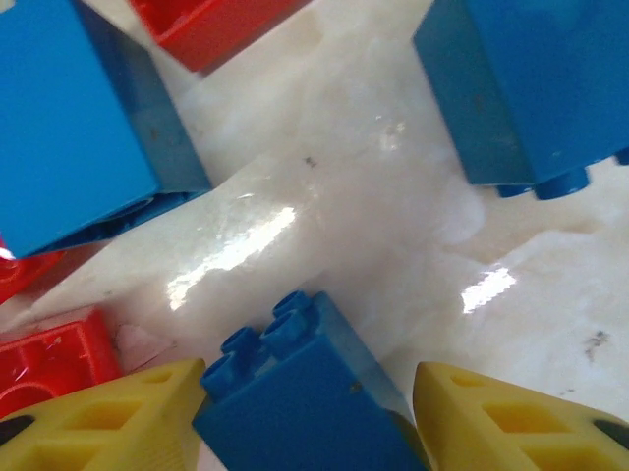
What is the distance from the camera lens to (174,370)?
82mm

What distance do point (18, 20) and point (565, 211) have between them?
4.75 inches

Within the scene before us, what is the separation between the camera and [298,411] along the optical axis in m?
0.069

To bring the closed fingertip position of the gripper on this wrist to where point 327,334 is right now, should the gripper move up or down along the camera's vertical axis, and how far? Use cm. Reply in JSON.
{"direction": "up", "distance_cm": 1.7}

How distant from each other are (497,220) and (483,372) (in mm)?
40

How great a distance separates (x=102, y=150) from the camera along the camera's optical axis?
0.067 m

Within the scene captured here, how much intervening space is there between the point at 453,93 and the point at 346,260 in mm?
45

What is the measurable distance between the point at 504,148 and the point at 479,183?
20 millimetres

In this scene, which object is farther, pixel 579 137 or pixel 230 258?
pixel 230 258

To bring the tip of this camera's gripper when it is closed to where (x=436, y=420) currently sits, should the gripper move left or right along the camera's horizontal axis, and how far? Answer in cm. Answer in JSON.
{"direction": "right", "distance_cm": 2.4}

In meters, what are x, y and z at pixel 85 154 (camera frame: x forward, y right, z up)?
(0.067, -0.039, 0.015)

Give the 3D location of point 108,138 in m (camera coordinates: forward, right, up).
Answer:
(0.067, -0.035, 0.017)

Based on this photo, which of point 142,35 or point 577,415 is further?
point 142,35

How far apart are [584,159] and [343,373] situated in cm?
5.4

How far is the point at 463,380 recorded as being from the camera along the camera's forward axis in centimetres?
8.0

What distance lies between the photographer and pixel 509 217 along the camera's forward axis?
0.313 ft

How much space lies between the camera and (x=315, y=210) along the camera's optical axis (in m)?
0.098

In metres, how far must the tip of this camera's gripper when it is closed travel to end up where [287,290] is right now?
0.023

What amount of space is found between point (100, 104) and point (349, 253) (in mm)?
63

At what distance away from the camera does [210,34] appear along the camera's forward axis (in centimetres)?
8.0

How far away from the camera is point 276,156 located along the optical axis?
0.316ft

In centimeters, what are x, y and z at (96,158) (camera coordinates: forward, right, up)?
(6.7, -3.7, 1.4)

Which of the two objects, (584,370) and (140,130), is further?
(584,370)

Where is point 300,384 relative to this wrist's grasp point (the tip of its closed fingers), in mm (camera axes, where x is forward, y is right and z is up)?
(-25, -2, 8)

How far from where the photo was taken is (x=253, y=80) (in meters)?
0.094
